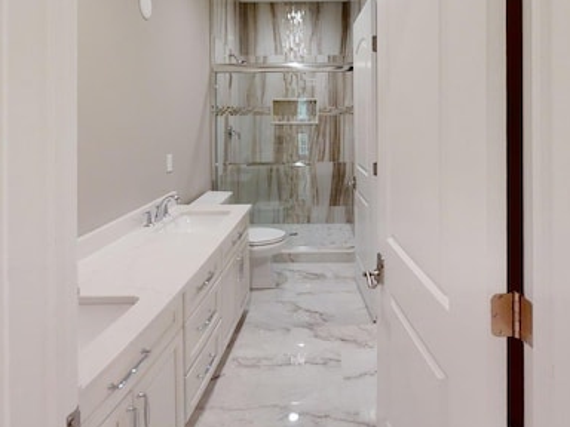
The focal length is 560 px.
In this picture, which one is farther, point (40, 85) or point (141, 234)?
point (141, 234)

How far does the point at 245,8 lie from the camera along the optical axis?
20.1ft

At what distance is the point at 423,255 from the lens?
1.23 metres

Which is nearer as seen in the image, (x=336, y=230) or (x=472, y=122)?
(x=472, y=122)

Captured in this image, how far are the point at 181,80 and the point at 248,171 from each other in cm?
172

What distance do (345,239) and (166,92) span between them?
259 centimetres

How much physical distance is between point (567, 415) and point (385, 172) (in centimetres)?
101

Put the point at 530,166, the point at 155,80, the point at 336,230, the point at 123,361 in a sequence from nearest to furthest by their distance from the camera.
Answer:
the point at 530,166
the point at 123,361
the point at 155,80
the point at 336,230

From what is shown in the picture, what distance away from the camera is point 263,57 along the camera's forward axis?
6.13 m

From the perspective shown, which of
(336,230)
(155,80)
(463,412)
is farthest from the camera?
(336,230)

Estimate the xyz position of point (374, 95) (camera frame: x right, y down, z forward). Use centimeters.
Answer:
(54, -70, 329)

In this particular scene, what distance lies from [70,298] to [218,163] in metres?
4.45

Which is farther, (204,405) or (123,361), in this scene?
(204,405)

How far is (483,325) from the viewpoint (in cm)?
90

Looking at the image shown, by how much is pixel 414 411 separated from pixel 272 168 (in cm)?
445

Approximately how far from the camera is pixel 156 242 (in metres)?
2.69

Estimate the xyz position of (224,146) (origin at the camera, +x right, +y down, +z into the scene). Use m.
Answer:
(-0.57, -0.64, 5.35)

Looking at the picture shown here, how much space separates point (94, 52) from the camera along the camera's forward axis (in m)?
2.40

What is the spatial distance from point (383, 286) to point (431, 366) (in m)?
0.50

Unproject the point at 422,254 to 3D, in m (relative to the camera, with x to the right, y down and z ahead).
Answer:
(0.31, 0.09, 1.24)

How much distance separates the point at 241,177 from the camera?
5.51 m

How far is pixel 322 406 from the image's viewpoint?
7.97 feet

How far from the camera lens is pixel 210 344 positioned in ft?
8.25
